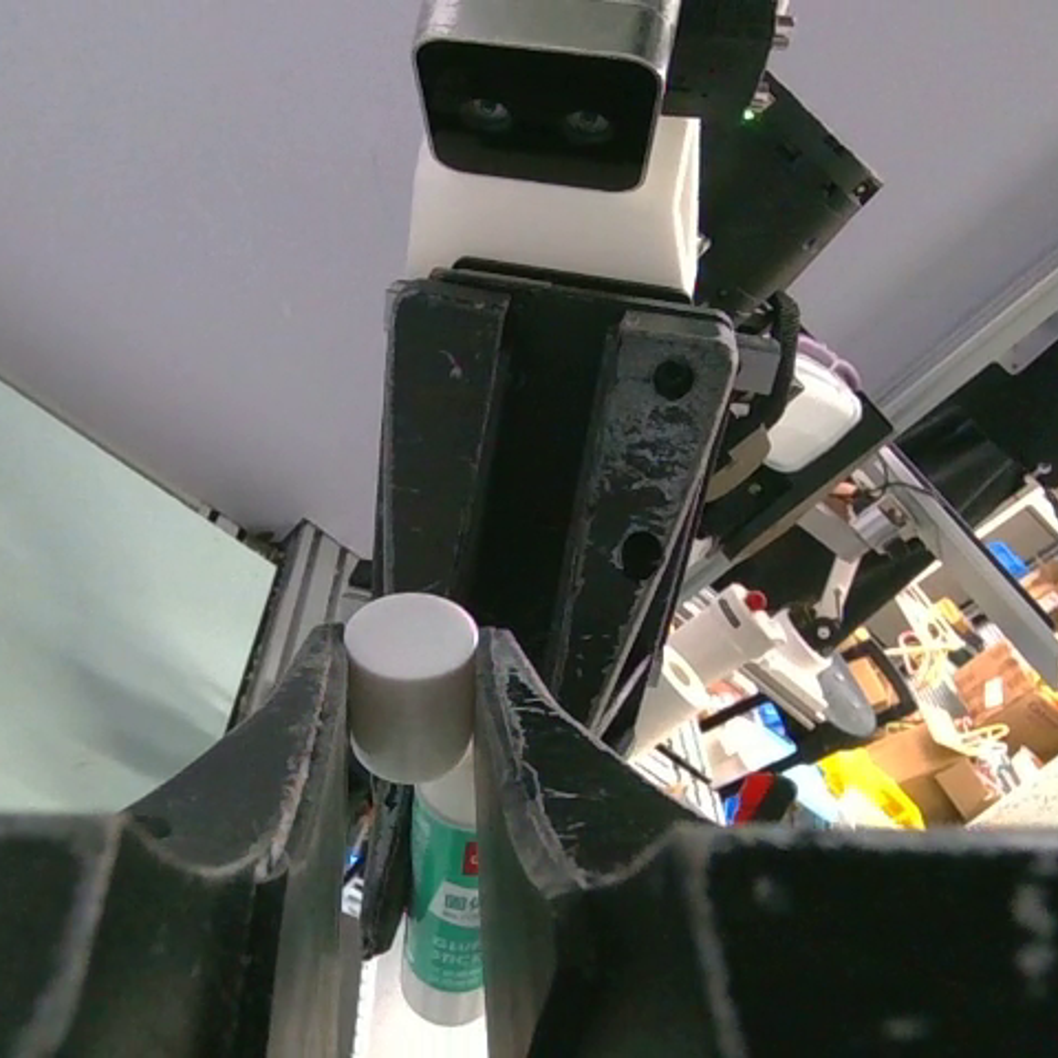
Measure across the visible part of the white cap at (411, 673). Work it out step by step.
Actual span ≈ 2.7 cm
Edges: (411, 594), (411, 783)
Span in the image = 783 − 594 = 189 px
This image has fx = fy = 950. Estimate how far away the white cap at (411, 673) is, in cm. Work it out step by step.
Distance = focal length × actual span ÷ span in the image = 950 × 2.7 ÷ 189 = 13.6 cm
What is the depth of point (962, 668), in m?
3.954
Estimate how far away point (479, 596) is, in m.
0.195
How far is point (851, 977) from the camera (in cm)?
3.1
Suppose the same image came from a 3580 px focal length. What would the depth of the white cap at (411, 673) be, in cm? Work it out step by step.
Distance = focal length × actual span ÷ span in the image = 3580 × 2.7 ÷ 189 = 51.1 cm
